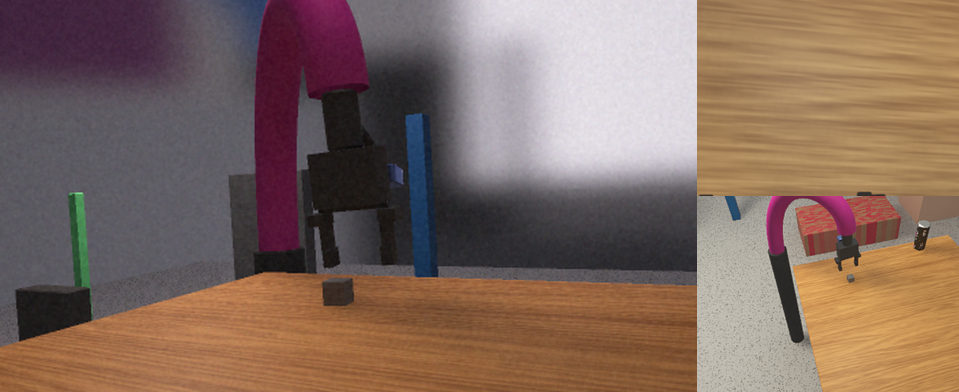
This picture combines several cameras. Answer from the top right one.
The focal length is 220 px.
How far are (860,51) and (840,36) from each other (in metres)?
0.013

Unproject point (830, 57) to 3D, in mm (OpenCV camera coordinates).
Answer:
(1, -21, 118)

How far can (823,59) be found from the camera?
0.118 m

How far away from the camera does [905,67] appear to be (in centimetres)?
12.4

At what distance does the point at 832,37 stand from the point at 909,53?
4.3cm

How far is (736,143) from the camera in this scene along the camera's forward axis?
4.69 inches

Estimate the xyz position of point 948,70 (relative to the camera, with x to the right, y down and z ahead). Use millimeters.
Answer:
(67, -15, 127)

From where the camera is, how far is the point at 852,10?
11.5 cm

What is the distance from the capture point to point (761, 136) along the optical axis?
120 mm

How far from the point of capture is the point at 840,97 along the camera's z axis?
12.2 centimetres

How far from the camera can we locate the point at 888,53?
0.121 meters

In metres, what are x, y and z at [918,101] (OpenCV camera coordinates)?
(0.052, 0.002, 0.128)

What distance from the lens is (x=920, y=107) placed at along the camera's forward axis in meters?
0.129

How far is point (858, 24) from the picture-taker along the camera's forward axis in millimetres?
117
